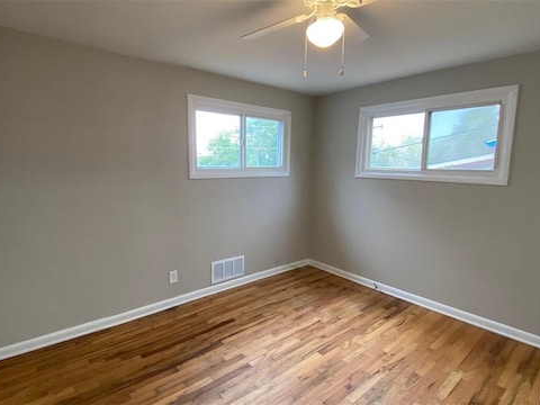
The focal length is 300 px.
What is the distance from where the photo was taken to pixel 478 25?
6.51 ft

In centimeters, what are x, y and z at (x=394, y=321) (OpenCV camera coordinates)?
(115, 111, 291)

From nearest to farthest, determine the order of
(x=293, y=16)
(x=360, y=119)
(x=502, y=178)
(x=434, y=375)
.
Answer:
(x=293, y=16), (x=434, y=375), (x=502, y=178), (x=360, y=119)

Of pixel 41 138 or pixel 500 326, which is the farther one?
pixel 500 326

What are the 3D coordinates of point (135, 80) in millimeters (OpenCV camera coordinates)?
(-1161, -1049, 2557)

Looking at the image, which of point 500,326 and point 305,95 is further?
point 305,95

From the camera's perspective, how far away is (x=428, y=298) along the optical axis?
321 cm

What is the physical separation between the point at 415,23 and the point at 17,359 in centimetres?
356

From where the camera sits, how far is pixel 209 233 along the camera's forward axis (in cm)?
325

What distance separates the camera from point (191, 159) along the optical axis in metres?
2.98

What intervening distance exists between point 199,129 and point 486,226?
281 centimetres

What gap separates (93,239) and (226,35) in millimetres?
1909

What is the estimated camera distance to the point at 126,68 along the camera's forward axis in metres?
2.50

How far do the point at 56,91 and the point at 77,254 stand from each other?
127 centimetres

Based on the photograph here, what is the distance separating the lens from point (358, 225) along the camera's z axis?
3774 millimetres

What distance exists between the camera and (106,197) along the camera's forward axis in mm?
2489

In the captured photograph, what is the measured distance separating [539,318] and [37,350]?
397 cm

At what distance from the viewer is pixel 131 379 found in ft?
6.60

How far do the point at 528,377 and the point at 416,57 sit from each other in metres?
2.52

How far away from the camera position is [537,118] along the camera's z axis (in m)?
2.48

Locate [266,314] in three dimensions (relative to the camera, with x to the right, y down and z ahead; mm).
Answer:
(-47, 1084, 2955)

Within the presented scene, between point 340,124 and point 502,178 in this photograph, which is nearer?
point 502,178

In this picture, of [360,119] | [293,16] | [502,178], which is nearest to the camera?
[293,16]
